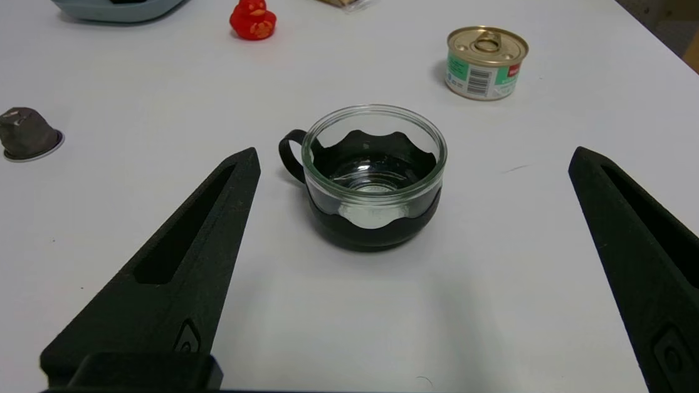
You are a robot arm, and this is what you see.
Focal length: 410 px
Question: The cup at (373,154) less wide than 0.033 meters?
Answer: no

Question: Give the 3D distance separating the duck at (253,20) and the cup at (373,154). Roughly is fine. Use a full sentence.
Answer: Between the duck at (253,20) and the cup at (373,154), the distance is 0.23 meters.

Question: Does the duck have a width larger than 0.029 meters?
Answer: yes

